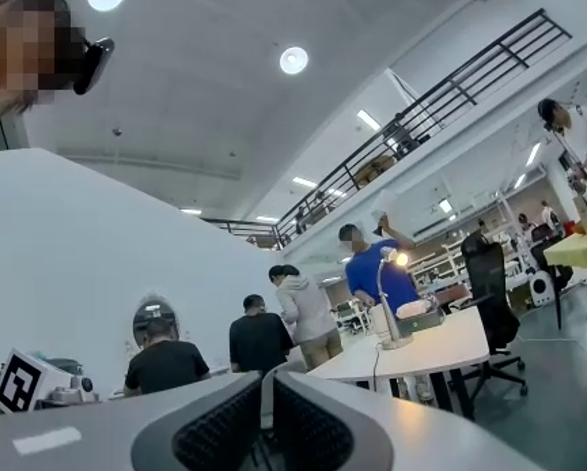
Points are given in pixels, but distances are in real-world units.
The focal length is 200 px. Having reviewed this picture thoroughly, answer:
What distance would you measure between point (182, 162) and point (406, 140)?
5.597 metres

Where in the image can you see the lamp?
(387, 298)

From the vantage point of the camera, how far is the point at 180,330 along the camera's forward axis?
1.717m

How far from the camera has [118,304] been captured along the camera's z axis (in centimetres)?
141.4

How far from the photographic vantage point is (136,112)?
3.738 meters

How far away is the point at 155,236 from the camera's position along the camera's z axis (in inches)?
80.11

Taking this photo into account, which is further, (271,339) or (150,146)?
(150,146)

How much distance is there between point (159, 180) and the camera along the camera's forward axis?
5575 millimetres

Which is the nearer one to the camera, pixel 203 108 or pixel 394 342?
pixel 394 342

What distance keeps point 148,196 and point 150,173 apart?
13.455 feet

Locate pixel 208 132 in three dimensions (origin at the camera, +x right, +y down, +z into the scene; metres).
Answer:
(-2.152, -2.777, 4.995)

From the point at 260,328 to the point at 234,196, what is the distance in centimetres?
654.6

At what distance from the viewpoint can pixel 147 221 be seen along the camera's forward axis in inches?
80.44

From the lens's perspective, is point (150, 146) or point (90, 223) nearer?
point (90, 223)

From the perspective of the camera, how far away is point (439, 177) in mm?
3215

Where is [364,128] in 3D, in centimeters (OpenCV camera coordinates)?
(210.7, -315.5, 579.3)

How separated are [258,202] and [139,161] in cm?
377.8

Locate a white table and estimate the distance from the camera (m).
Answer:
(436, 345), 0.594 m

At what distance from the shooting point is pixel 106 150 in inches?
157.94
